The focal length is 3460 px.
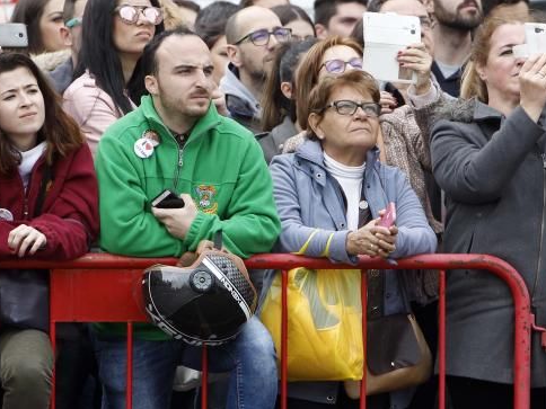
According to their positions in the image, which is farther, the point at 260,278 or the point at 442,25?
the point at 442,25

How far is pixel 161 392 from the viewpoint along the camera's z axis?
12.3 meters

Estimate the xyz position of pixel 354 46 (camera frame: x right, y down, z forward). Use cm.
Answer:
(32, -62, 1354)

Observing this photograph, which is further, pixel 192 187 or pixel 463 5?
pixel 463 5

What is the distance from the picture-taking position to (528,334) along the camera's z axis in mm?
12120

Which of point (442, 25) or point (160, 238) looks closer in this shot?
point (160, 238)

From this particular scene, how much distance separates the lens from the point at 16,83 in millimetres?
12263

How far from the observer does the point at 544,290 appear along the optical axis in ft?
40.5

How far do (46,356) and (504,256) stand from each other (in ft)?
5.56

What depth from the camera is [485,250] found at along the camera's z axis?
1244cm

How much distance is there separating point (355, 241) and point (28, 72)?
4.47 feet

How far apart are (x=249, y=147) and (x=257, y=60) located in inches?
149

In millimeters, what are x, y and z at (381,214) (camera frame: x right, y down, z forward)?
(385, 36, 12243)

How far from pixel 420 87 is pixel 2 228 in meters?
2.64

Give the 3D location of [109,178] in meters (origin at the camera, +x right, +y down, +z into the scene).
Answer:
(-0.57, -0.09, 12.16)

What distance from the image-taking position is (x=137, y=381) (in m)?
12.2

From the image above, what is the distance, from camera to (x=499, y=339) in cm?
1225

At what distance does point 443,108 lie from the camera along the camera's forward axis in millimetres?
13122

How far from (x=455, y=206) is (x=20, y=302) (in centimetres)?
174

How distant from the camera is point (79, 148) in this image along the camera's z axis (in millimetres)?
12343

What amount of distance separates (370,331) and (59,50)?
4739 millimetres
